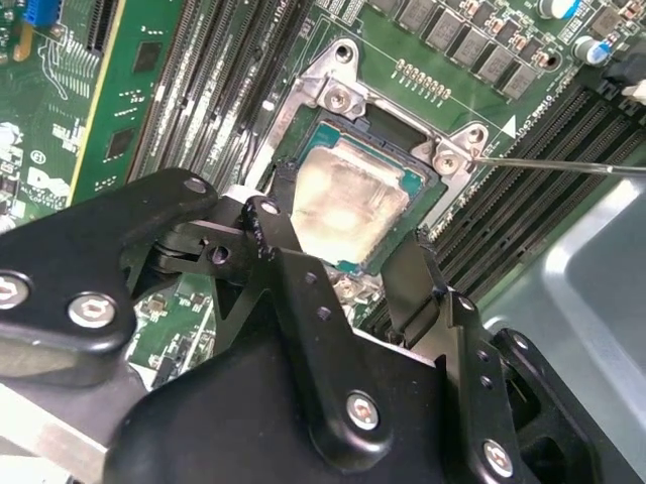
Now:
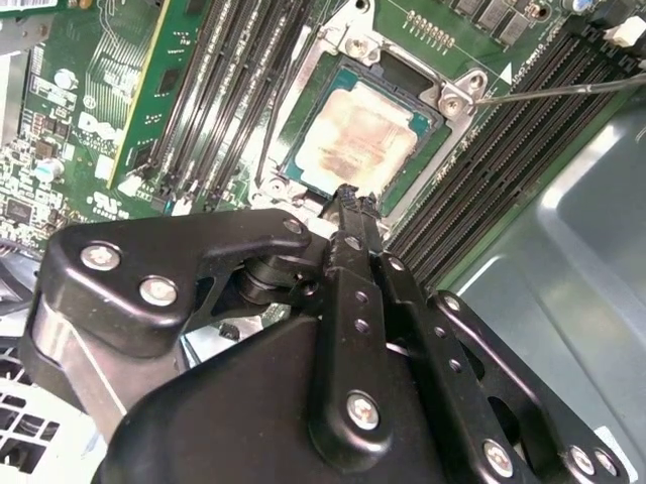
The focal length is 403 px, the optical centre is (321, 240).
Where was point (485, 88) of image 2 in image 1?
[485, 142]
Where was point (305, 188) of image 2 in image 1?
hidden
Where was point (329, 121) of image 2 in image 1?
[308, 181]
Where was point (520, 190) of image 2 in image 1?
[524, 249]
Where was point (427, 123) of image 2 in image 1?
[420, 181]
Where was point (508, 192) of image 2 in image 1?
[511, 251]
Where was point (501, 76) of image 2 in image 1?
[503, 129]
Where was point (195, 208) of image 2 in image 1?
hidden
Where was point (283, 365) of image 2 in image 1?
on the gripper
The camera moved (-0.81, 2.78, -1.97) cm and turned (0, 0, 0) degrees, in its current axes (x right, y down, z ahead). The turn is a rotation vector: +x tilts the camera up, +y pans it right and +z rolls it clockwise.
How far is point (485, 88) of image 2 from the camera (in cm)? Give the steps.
Match in image 1: (485, 142)
Lens distortion: small
Without the rotation = (485, 142) rotated by (0, 0, 0) degrees = (485, 142)
Disparity in y = 142 - 88 = 54 px
Pixels from centre = 142 - 240 = -98 px
Depth = (focal length * move down - pixels from centre * move ahead) / disparity = (403 * 2.78 - (-98) * (-1.97)) / 54 = (1120.34 - 193.06) / 54 = 927.28 / 54 = 17.2 cm
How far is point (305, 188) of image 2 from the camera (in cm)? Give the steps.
Match in image 1: hidden, so can't triangulate
Depth by eye ≈ 18.9 cm
